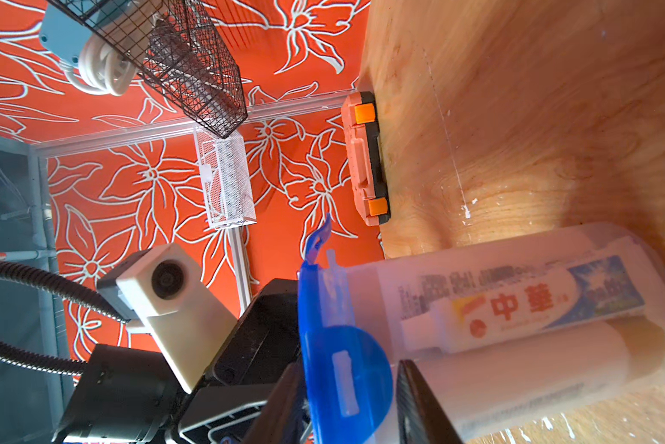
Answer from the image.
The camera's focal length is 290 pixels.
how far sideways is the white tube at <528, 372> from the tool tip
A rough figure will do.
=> right by 6 cm
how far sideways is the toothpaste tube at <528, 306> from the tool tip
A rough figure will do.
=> right by 7 cm
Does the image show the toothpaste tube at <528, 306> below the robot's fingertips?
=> no
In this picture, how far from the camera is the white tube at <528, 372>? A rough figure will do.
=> about 10 cm
